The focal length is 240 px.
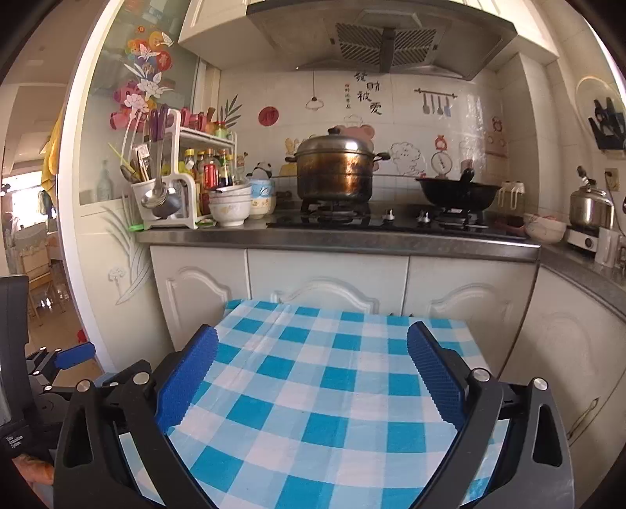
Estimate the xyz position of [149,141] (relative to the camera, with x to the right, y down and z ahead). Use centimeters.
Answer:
(-49.1, -34.8, 52.8)

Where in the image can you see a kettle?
(590, 207)

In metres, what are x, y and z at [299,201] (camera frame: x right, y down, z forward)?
(-0.071, -0.265, 1.077)

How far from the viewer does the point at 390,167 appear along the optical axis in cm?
95.7

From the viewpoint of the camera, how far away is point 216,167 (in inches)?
29.73

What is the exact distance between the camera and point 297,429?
0.27 m

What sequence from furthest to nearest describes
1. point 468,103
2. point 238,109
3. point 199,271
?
point 238,109 > point 468,103 > point 199,271

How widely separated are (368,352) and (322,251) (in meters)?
0.26

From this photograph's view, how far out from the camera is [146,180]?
543 millimetres

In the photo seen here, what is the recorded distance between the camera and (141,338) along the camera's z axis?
72.5 centimetres

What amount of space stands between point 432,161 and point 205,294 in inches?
40.62

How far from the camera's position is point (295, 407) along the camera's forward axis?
1.011 ft

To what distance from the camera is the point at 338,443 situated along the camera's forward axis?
0.25 m

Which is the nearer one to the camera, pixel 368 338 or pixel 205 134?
pixel 368 338

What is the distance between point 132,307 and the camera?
693mm

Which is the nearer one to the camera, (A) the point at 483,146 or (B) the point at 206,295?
(B) the point at 206,295

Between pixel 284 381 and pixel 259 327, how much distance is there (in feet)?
0.60

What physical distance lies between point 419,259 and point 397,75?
2.934 ft
